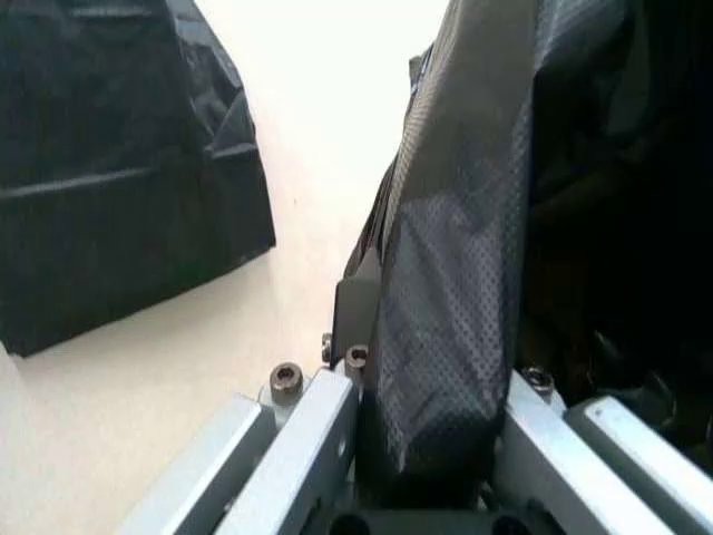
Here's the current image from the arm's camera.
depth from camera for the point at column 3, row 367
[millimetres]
372 millimetres
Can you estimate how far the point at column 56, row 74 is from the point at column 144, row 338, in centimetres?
24.4 centimetres
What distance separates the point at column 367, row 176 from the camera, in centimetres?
70.7 centimetres
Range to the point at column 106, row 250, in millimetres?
391 millimetres
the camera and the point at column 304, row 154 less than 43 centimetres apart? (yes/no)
no
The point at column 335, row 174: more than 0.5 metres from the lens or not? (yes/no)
yes
